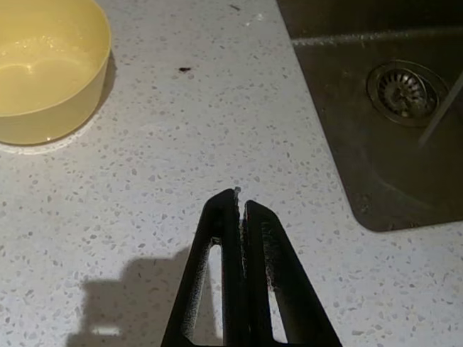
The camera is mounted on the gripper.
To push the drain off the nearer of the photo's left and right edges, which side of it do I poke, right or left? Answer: left
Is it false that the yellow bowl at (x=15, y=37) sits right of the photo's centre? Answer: yes
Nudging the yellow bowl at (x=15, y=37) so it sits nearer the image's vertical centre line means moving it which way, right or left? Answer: right
